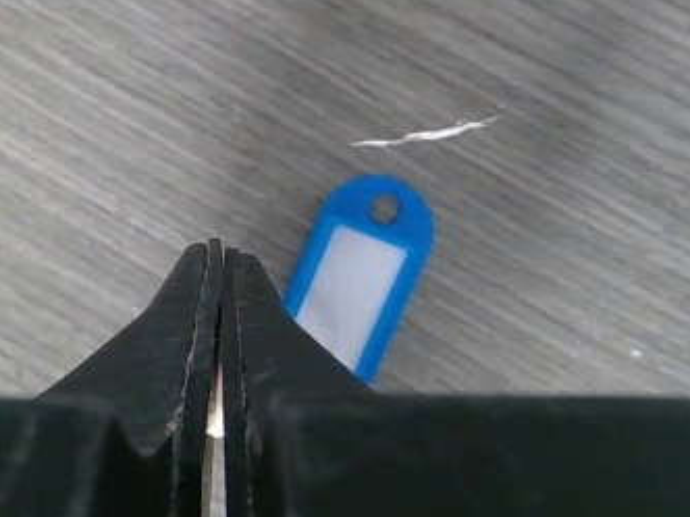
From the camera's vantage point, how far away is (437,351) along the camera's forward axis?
0.16 meters

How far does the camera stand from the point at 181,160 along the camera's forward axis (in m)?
0.16

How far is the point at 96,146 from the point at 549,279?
0.09 meters

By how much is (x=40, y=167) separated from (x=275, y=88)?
51mm

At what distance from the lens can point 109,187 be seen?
0.16 m

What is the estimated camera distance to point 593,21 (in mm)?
146

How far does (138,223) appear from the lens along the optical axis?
15.9 centimetres

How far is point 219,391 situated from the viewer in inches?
3.75

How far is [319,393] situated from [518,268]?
0.266 ft

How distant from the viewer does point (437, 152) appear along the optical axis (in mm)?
153

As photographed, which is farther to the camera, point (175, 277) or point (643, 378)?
point (643, 378)

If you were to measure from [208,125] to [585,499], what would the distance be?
5.07 inches

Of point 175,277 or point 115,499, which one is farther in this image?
point 175,277

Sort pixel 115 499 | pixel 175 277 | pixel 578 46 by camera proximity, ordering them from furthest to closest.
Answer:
pixel 578 46
pixel 175 277
pixel 115 499

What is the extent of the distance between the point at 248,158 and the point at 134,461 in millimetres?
116

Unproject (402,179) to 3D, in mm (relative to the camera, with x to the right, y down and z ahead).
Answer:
(10, -15, 154)

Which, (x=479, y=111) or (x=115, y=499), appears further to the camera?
(x=479, y=111)

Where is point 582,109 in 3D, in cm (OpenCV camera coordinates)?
(4.2, -2.7, 15.0)

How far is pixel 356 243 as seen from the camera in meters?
0.16

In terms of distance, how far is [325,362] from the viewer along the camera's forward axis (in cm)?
9.5

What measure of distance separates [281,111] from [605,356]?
0.248 ft

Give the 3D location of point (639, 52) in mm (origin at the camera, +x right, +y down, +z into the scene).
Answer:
(51, -36, 147)

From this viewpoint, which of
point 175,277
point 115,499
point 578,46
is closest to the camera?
point 115,499
